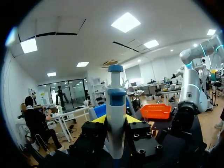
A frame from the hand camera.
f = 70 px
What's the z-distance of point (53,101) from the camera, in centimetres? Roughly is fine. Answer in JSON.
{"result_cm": 394}
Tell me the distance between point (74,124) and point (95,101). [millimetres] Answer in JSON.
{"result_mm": 2577}
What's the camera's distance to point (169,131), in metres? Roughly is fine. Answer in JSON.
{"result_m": 0.17}
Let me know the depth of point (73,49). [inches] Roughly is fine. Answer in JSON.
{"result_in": 80}
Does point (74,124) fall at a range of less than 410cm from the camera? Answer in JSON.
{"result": true}
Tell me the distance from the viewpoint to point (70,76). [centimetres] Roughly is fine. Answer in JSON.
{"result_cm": 497}
